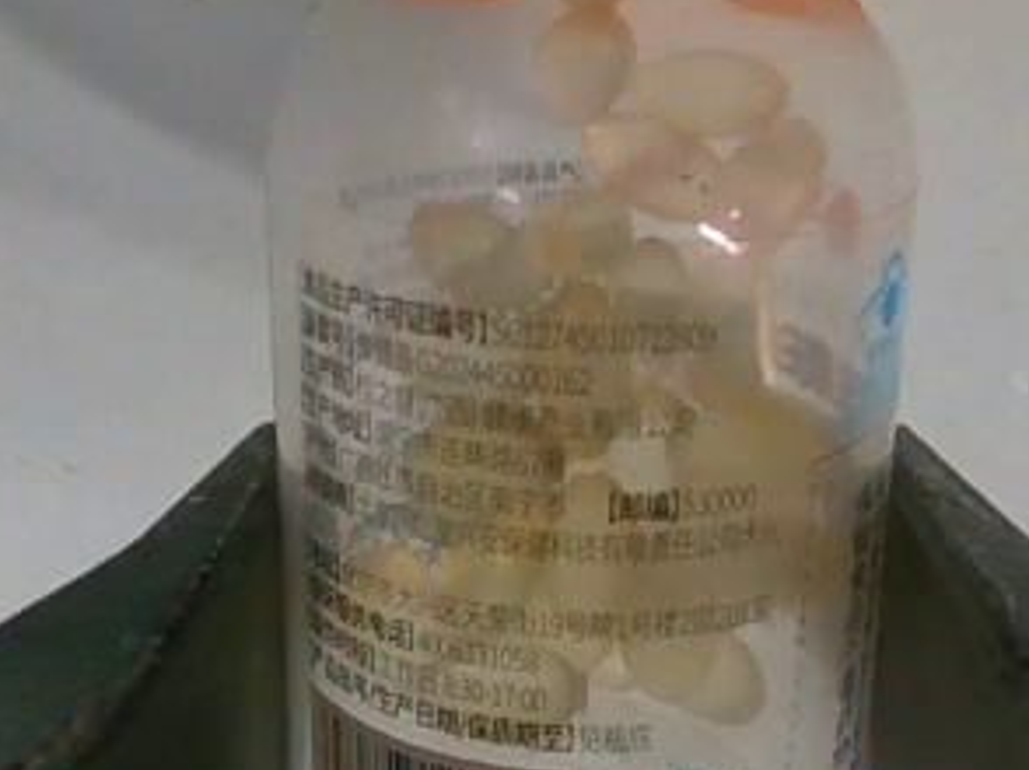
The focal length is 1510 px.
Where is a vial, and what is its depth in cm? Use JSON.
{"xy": [593, 173], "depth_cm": 9.7}
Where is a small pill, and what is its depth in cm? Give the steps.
Position in the image: (715, 92)
Opposite edges: (628, 94), (789, 94)
Span in pixels = 789 − 628 = 161 px
True span ≈ 1.1 cm
Depth = focal length × true span / span in pixels = 1510 × 1.1 / 161 = 10.3 cm
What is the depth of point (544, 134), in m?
0.097
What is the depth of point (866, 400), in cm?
11.0
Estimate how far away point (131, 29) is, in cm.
18.2
